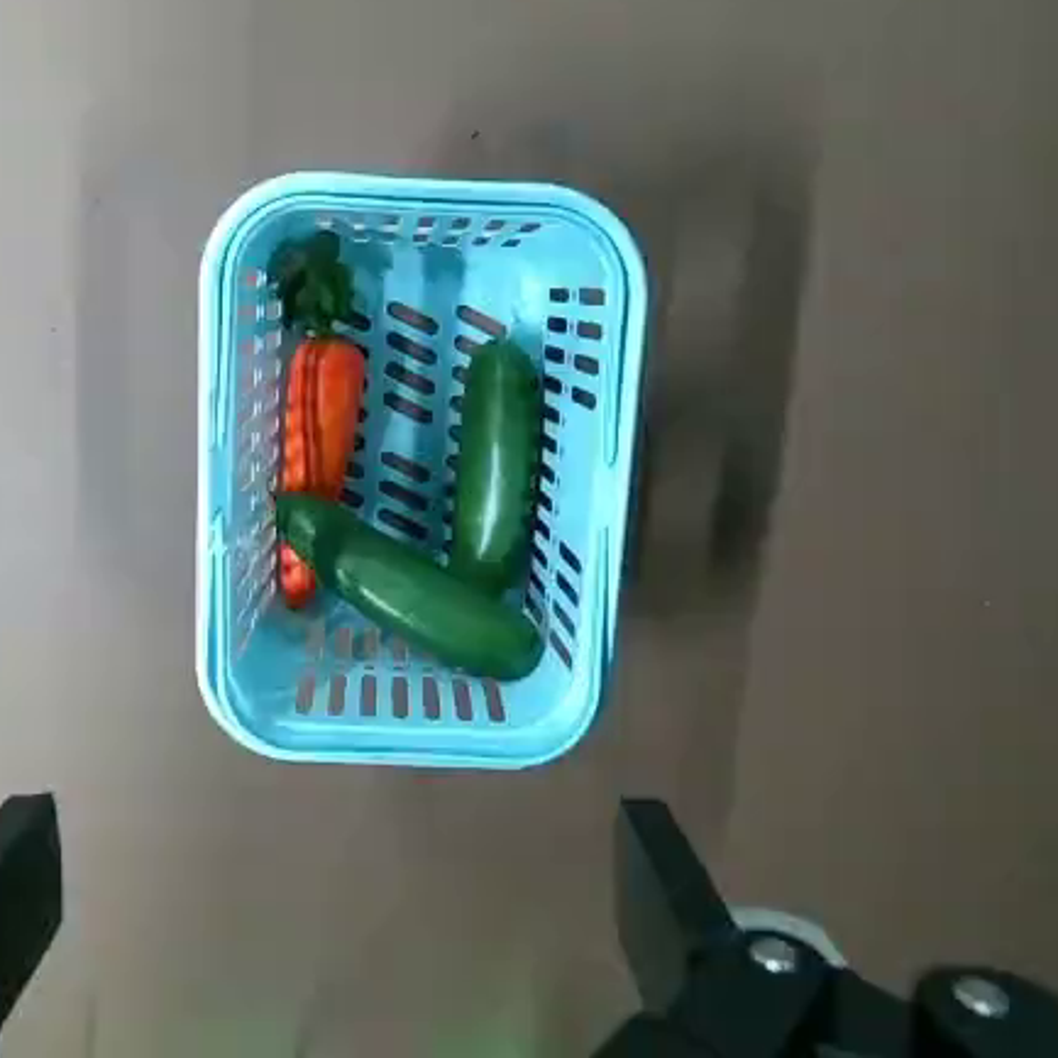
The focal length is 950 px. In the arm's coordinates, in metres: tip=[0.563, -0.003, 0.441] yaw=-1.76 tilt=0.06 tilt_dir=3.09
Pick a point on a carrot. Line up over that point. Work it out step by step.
Carrot: pixel (318, 414)
Going straight down, the gripper lands at: (379, 443)
Gap right in the picture: about -0.034 m
Gap up in the picture: about 0.022 m
Picture right, in the arm's axes = (cos(yaw), sin(yaw)) = (cos(-1.76), sin(-1.76)) = (-0.188, -0.982)
Picture up, in the arm's axes = (-sin(yaw), cos(yaw)) = (0.982, -0.188)
Move = gap right * picture right + gap up * picture up = -0.034 * (-0.188, -0.982) + 0.022 * (0.982, -0.188) = (0.028, 0.029) m
Goal = tip + move = (0.563, -0.003) + (0.028, 0.029) = (0.591, 0.026) m
Distance to move = sqrt(0.028^2 + 0.029^2) = 0.040 m
Lined up before moving (within 0.02 m)? 0.040 >= 0.02, so no
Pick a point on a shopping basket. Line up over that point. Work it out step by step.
Shopping basket: pixel (421, 472)
Going straight down, the gripper lands at: (379, 443)
Gap right in the picture: about 0.026 m
Gap up in the picture: about -0.018 m
Picture right, in the arm's axes = (cos(yaw), sin(yaw)) = (cos(-1.76), sin(-1.76)) = (-0.188, -0.982)
Picture up, in the arm's axes = (-sin(yaw), cos(yaw)) = (0.982, -0.188)
Move = gap right * picture right + gap up * picture up = 0.026 * (-0.188, -0.982) + (-0.018) * (0.982, -0.188) = (-0.023, -0.022) m
Goal = tip + move = (0.563, -0.003) + (-0.023, -0.022) = (0.540, -0.025) m
Distance to move = sqrt((-0.023)^2 + (-0.022)^2) = 0.032 m
Lined up before moving (within 0.02 m)? 0.032 >= 0.02, so no
